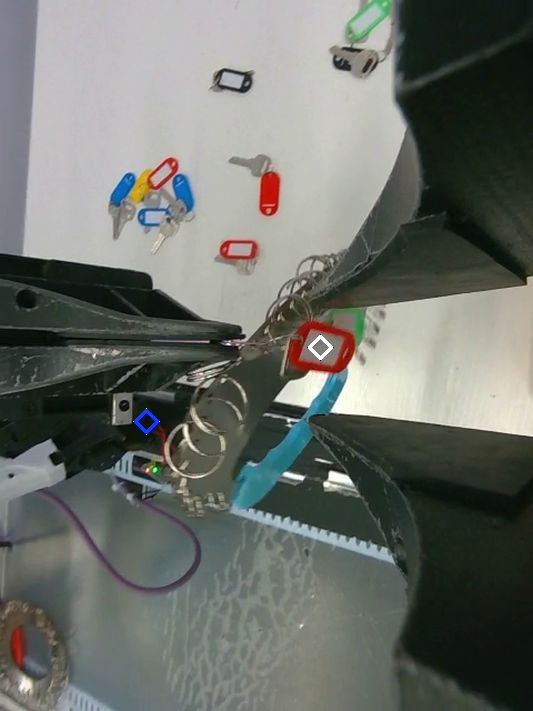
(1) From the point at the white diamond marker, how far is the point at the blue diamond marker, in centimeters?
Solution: 40.2
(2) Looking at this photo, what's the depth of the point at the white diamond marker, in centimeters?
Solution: 17.2
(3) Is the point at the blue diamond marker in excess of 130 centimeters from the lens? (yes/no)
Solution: No.
